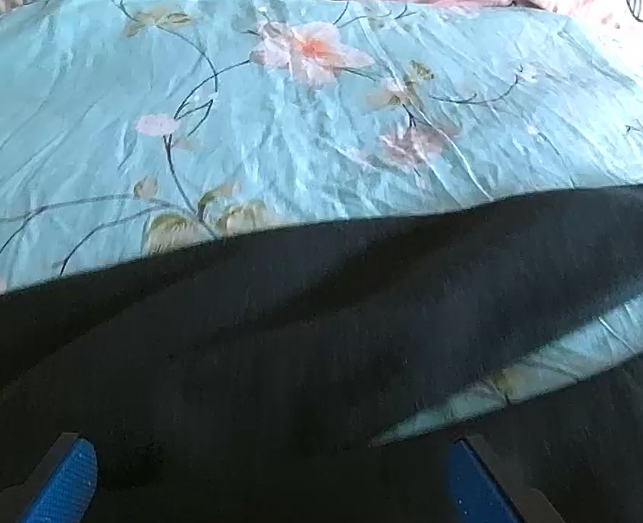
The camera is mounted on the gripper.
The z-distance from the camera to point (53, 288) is 21cm.
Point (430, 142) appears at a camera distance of 33cm.
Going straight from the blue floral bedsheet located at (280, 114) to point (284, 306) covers 19cm.
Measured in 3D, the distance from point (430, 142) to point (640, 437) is 24cm.
